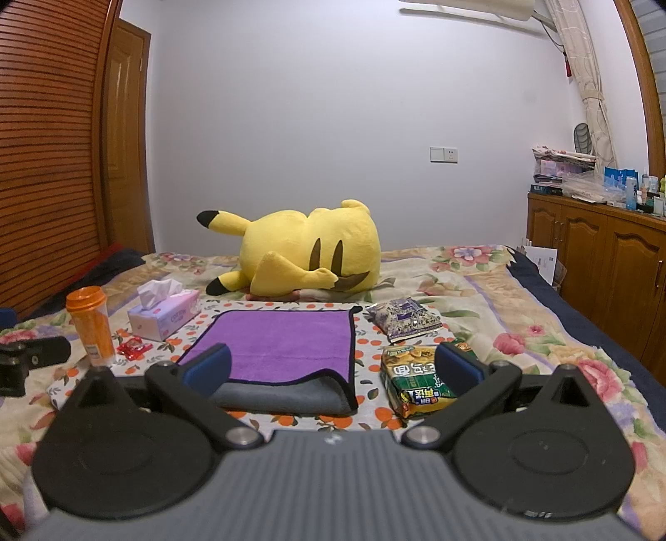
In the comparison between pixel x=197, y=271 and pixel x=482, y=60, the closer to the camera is pixel x=197, y=271.
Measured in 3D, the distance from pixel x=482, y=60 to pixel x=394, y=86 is 2 ft.
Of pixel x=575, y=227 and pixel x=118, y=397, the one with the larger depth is pixel x=575, y=227.
